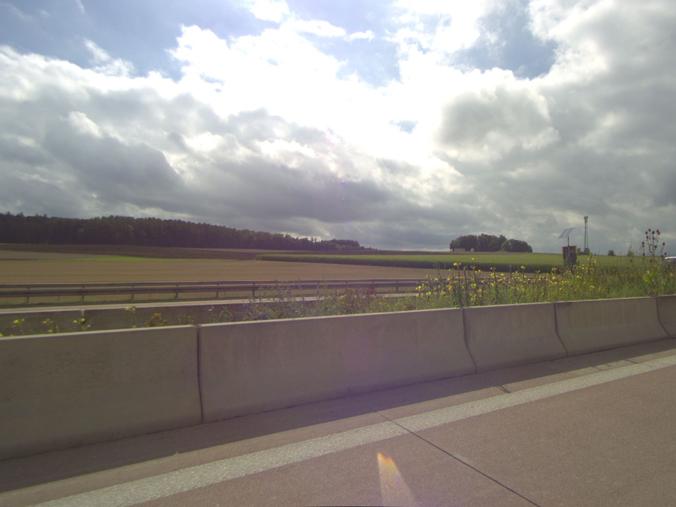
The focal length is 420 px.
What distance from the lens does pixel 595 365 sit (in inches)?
224

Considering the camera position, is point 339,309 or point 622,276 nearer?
point 339,309

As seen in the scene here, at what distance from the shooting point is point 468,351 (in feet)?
18.4

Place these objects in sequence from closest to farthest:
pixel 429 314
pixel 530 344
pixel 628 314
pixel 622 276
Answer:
1. pixel 429 314
2. pixel 530 344
3. pixel 628 314
4. pixel 622 276

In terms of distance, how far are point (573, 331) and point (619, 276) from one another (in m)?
4.31

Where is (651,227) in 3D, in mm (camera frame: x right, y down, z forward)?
(6673, -520, 8567)

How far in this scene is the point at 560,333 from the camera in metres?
6.66

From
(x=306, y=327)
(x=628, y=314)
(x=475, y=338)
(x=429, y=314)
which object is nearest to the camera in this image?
(x=306, y=327)

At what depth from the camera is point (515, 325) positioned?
20.3 feet

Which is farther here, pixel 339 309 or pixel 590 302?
pixel 590 302

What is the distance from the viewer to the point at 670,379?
200 inches

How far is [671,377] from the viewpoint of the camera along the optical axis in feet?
17.0

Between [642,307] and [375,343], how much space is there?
6.59 meters

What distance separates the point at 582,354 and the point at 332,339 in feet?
14.2

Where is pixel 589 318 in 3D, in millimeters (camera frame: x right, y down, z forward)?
(4484, 1108, 7220)

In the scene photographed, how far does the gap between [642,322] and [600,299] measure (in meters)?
1.53

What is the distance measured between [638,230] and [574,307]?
331cm

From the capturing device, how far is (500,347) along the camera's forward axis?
19.3 feet

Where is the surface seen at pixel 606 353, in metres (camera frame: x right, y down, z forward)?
(4.23, 1.51, 6.37)

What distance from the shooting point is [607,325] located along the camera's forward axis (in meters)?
7.40

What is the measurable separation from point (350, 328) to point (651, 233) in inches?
302

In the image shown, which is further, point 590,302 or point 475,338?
point 590,302

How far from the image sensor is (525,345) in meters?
6.10
